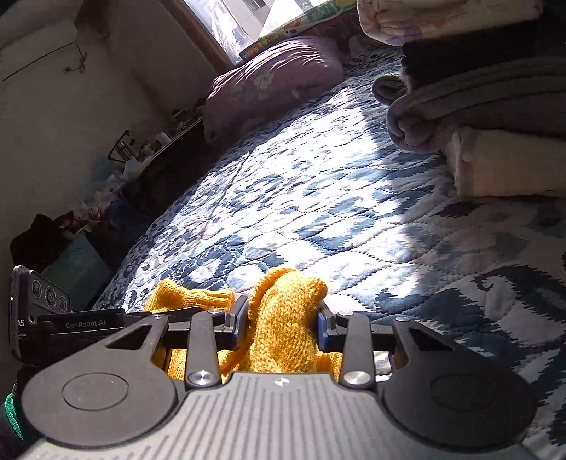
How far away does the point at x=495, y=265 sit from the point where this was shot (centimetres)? About 13.9 centimetres.
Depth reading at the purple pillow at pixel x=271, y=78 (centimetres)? About 94.1 centimetres.
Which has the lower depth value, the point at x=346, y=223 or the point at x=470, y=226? The point at x=470, y=226.
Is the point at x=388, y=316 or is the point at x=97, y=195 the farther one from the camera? The point at x=97, y=195.
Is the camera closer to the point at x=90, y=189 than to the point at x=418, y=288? No.
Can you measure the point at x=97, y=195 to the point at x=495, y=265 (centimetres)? About 164.7 centimetres.
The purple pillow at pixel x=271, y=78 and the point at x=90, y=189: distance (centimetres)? About 124.4 centimetres.
